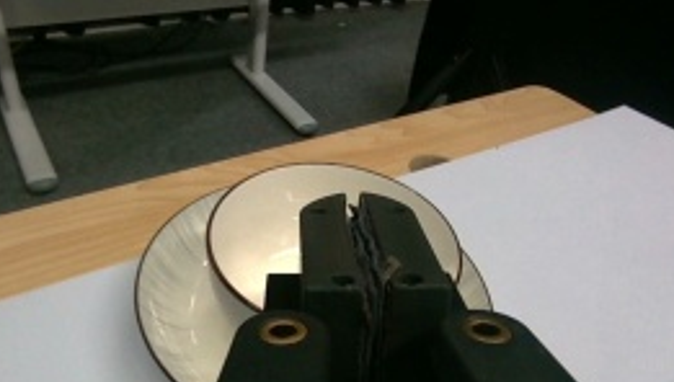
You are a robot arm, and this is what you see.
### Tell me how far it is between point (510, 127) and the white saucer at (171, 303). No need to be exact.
40 cm

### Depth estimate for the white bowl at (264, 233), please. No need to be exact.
28 cm

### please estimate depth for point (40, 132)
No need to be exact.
146 cm

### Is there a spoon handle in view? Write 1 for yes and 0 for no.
0

